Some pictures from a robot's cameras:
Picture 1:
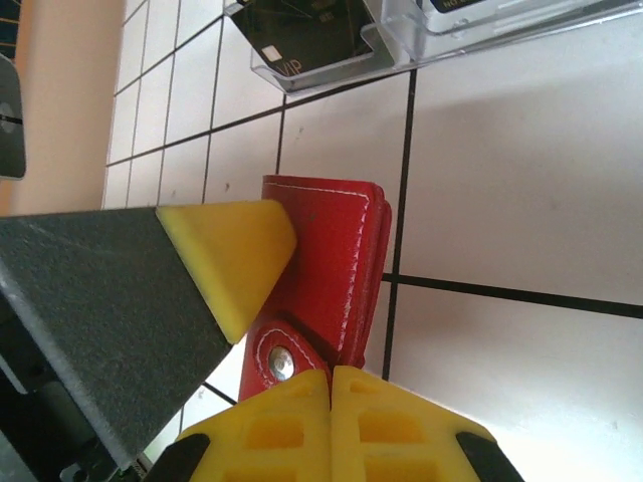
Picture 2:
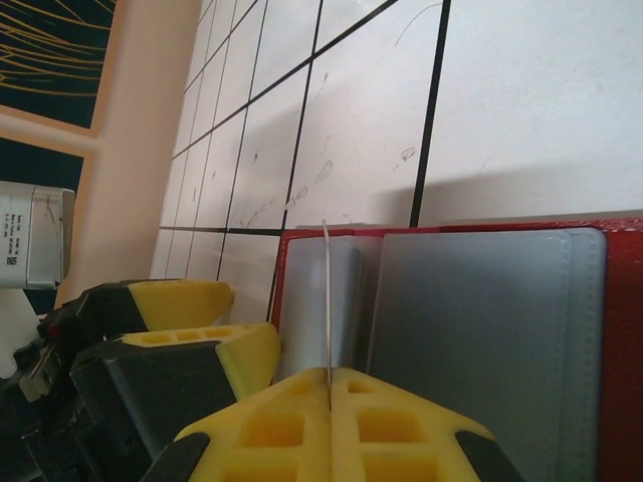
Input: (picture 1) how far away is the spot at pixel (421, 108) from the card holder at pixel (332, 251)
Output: 10.8 cm
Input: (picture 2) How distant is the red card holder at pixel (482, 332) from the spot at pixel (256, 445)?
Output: 5.8 cm
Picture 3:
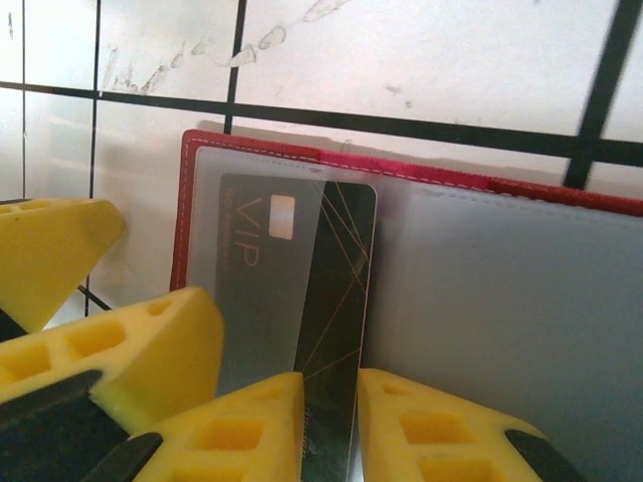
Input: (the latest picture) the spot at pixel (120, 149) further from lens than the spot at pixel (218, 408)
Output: Yes
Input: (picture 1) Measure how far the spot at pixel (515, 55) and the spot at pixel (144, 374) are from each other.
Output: 16.5 cm
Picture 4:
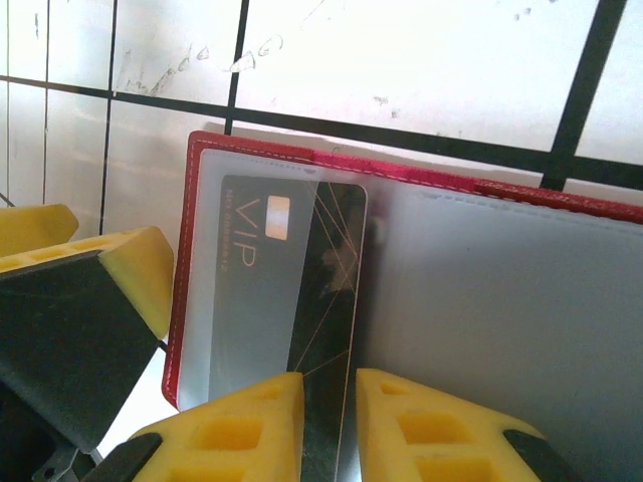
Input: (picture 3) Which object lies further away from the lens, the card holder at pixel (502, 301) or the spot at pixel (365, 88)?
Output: The spot at pixel (365, 88)
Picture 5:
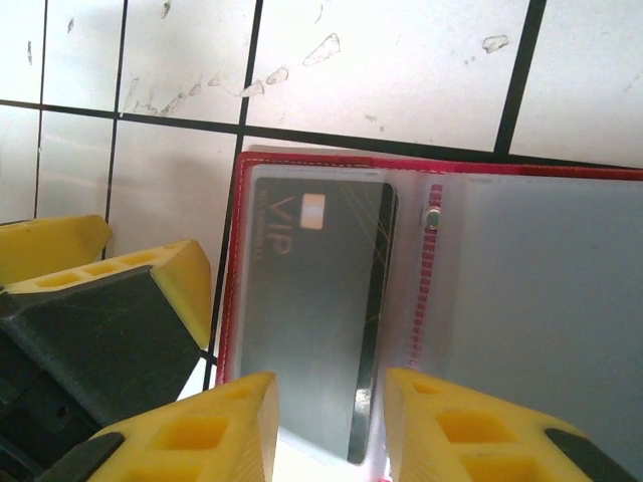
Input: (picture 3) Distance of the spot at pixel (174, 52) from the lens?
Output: 14.4 cm
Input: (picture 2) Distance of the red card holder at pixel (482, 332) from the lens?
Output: 9.5 cm
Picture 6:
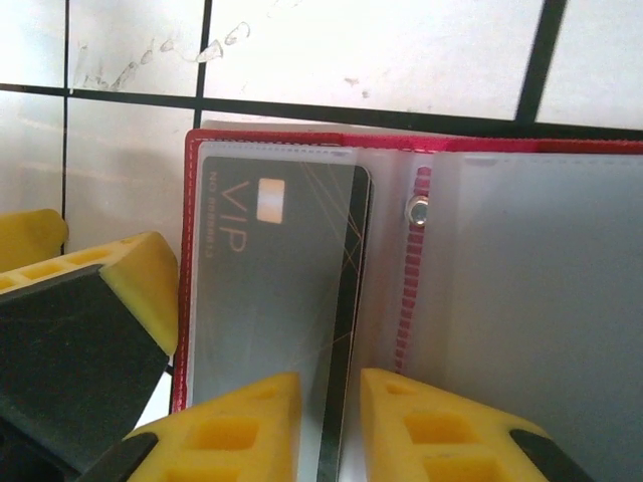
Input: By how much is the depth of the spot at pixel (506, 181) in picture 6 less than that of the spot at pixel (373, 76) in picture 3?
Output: 2.2 cm
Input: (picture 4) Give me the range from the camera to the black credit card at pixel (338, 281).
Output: 9.4 cm
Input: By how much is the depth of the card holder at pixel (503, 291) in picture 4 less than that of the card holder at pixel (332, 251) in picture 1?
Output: 3.2 cm
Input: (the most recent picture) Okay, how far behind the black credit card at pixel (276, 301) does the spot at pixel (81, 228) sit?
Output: 8.2 cm
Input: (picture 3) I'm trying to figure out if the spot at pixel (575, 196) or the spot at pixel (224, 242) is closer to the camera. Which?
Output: The spot at pixel (575, 196)
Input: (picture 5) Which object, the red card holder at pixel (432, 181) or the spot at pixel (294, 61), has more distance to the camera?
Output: The spot at pixel (294, 61)
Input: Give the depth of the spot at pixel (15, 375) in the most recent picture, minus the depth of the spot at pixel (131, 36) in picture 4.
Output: -8.9 cm
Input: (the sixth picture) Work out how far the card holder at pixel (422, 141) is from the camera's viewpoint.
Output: 8.2 cm
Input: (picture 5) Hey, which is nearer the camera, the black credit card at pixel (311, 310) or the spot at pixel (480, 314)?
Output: The spot at pixel (480, 314)
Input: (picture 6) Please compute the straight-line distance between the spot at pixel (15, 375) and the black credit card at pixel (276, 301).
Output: 6.0 cm
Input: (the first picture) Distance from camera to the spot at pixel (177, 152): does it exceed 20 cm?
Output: Yes
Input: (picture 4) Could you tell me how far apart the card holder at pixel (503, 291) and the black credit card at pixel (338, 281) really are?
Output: 3.7 cm
